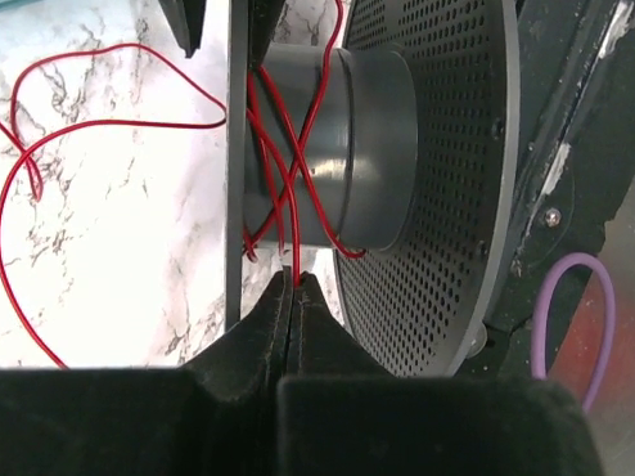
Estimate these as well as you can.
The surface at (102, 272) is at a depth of 30.1cm.
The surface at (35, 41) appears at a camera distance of 26.6cm.
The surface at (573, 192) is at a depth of 34.1cm.
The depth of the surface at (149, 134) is 28.8cm.
